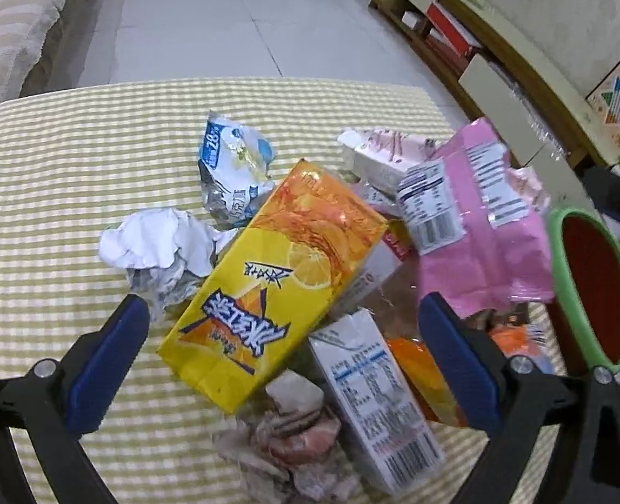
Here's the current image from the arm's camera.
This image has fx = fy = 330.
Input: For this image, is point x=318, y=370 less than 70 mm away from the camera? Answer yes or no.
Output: no
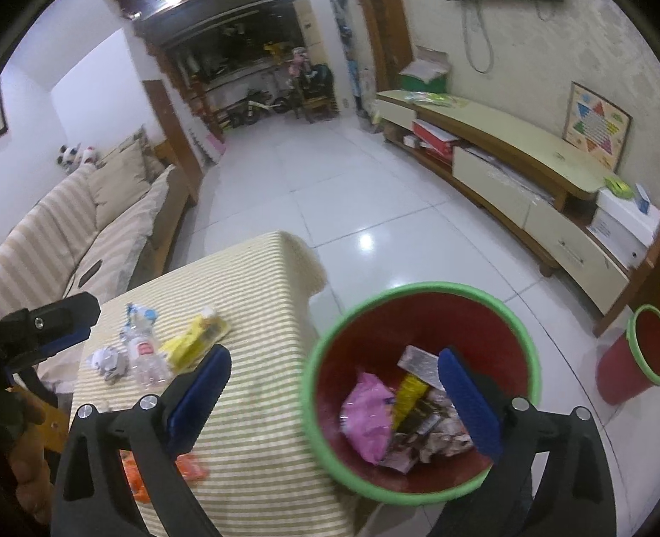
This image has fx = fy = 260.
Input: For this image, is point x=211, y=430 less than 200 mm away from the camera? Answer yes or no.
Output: no
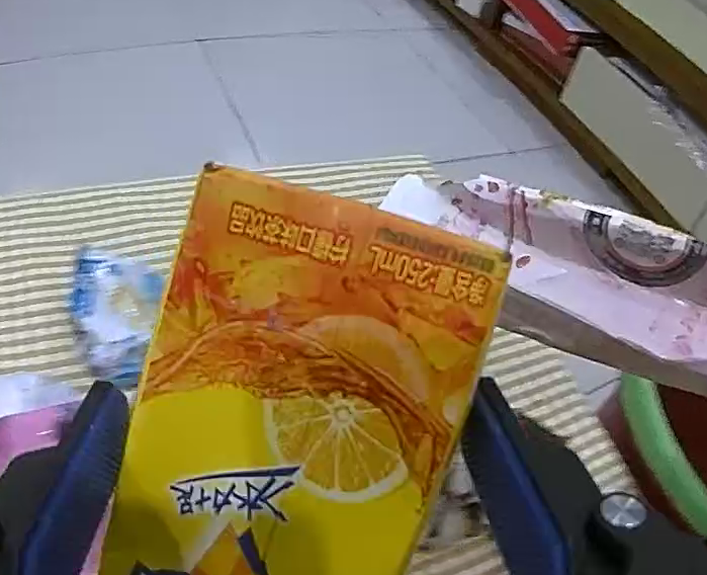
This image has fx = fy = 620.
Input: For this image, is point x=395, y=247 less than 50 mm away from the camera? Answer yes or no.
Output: no
